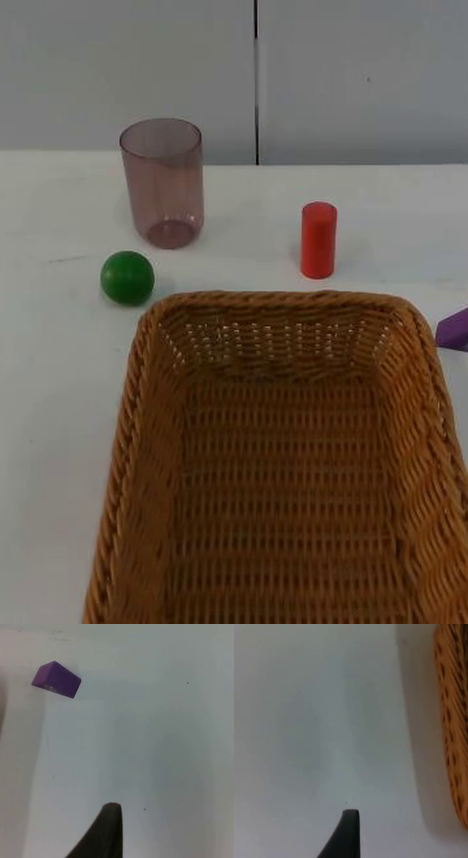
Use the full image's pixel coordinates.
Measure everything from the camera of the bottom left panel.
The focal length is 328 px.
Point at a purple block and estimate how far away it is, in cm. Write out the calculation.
Location: (57, 680)
Opposite edges: (37, 671), (79, 685)
Size in pixels = √((79 − 37)² + (685 − 671)²) = 44 px
Actual size ≈ 5.8 cm
Depth = focal length × actual size ÷ size in pixels = 328 × 5.8 ÷ 44 = 43.2 cm
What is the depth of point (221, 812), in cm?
36.6
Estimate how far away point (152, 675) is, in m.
0.427
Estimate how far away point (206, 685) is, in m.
0.421
